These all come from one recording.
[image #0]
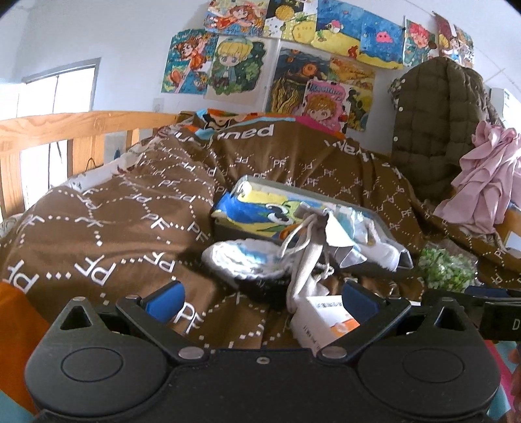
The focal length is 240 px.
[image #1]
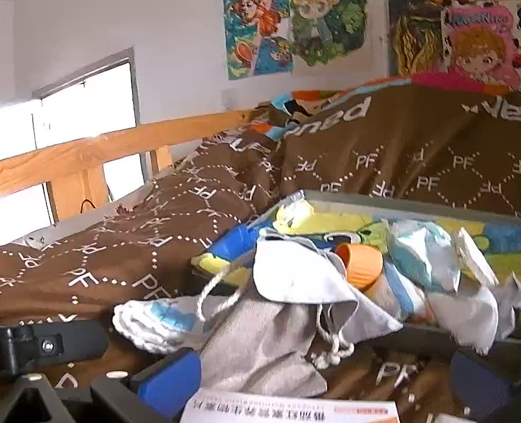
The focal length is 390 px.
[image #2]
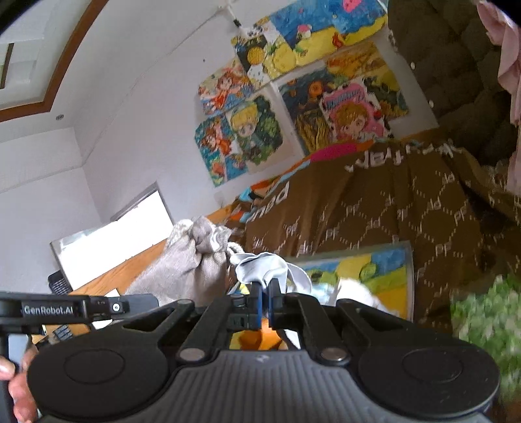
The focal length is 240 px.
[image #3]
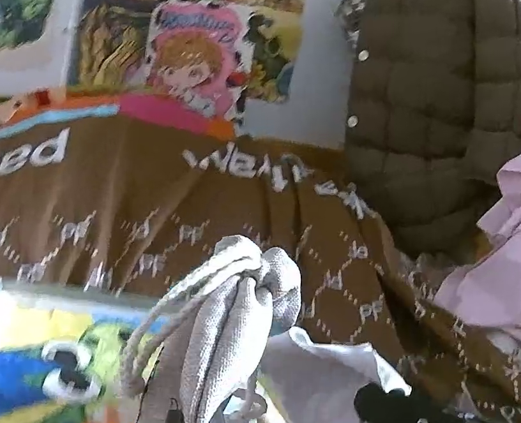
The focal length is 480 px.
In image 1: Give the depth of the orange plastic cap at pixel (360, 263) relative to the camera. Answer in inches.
Its depth is about 11.9in.

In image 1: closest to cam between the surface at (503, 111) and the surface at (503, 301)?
The surface at (503, 301), by the look of it.

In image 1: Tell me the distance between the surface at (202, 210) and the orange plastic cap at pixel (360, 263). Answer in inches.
Just about 10.8in.

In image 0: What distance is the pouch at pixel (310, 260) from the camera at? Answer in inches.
Estimated at 10.6in.

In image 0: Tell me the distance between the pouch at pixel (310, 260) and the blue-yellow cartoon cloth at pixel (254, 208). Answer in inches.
Best guess: 10.6in.

